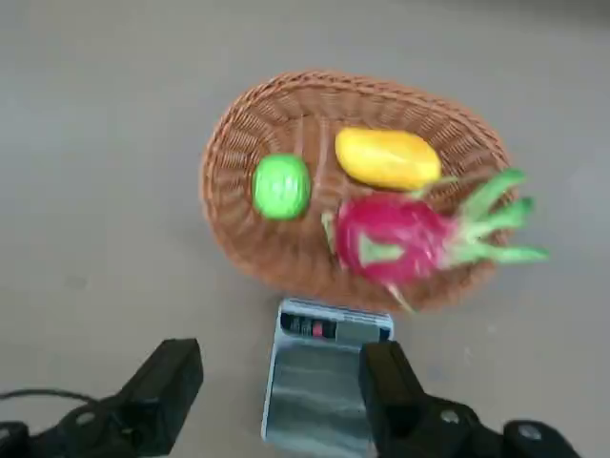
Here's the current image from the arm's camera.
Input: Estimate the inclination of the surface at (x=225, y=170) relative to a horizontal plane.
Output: 68 deg.
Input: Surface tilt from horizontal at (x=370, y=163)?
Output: 20 deg.
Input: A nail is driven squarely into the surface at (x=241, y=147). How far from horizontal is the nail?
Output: 25 deg.
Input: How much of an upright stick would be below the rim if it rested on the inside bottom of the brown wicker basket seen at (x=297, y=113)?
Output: 58 mm.
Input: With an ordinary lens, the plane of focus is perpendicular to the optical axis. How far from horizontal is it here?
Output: 6 deg.
